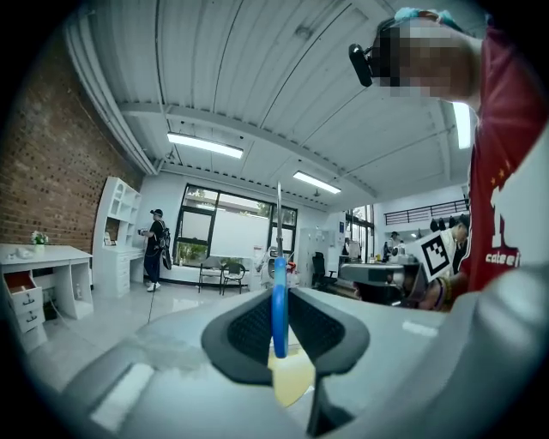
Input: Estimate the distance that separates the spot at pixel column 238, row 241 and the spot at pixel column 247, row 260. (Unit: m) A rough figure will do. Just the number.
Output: 0.60
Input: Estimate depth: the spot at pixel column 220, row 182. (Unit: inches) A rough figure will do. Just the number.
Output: 123
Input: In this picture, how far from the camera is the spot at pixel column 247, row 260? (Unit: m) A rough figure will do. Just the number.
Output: 3.58
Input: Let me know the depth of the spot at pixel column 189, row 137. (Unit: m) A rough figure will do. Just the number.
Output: 1.42
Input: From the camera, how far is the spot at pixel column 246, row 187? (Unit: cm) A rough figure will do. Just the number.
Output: 342
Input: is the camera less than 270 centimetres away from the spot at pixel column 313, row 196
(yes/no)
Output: no
